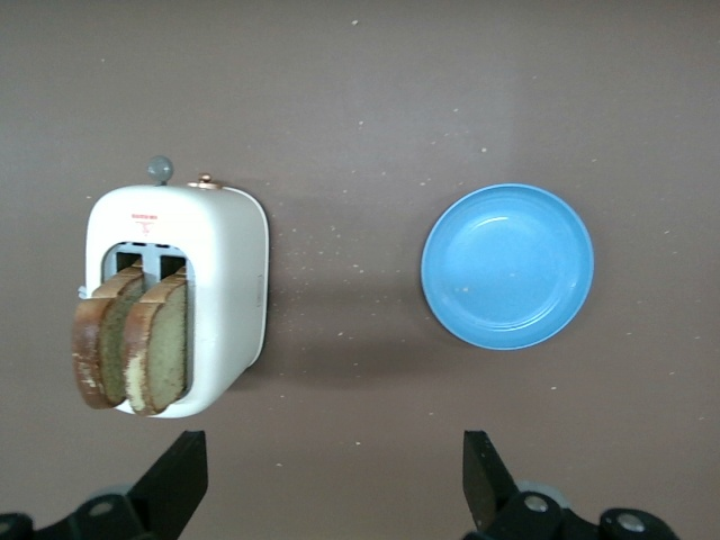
The blue plate @ (506, 269), as compared with the brown-crusted bread slice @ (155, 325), is found further to the right in the image.
Pushing the blue plate @ (506, 269) to the brown-crusted bread slice moves it, in depth from the camera, closer
